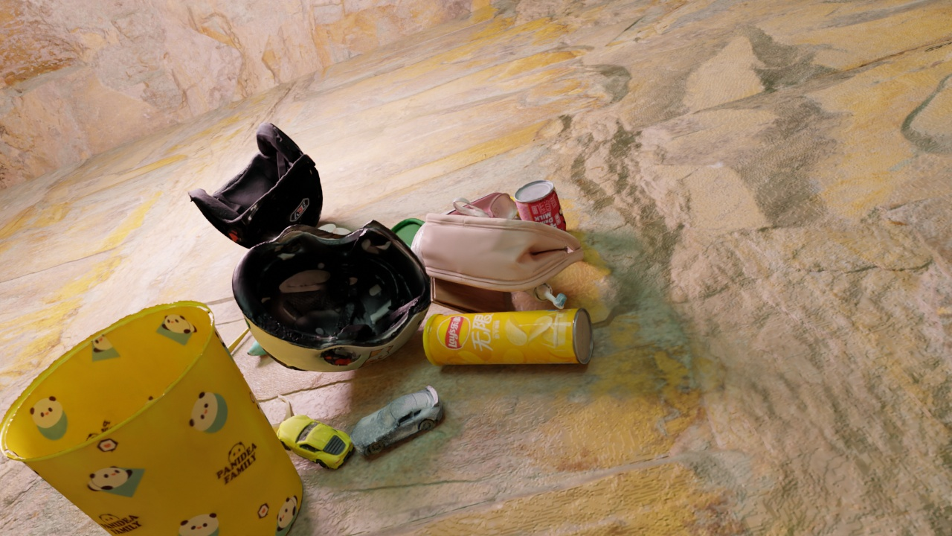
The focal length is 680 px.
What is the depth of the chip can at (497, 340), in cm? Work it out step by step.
Opposite edges: (422, 337), (592, 336)
Real size parallel to the image plane ≈ 21.9 cm
Size in the image = √((592 − 422)² + (337 − 336)²) = 170 px
Depth = focal length × real size ÷ size in the image = 680 × 21.9 ÷ 170 = 87.6 cm
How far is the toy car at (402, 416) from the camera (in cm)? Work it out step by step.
Opposite edges: (352, 442), (440, 401)
Real size parallel to the image plane ≈ 12.0 cm
Size in the image = √((440 − 352)² + (442 − 401)²) = 97 px
Depth = focal length × real size ÷ size in the image = 680 × 12.0 ÷ 97 = 84.1 cm
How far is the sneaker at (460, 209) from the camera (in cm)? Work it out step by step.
Opposite edges: (407, 244), (512, 198)
Real size parallel to the image plane ≈ 18.6 cm
Size in the image = √((512 − 407)² + (244 − 198)²) = 115 px
Depth = focal length × real size ÷ size in the image = 680 × 18.6 ÷ 115 = 110.0 cm
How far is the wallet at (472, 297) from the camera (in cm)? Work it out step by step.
Opposite edges: (432, 291), (513, 308)
Real size parallel to the image plane ≈ 12.0 cm
Size in the image = √((513 − 432)² + (308 − 291)²) = 83 px
Depth = focal length × real size ÷ size in the image = 680 × 12.0 ÷ 83 = 98.3 cm
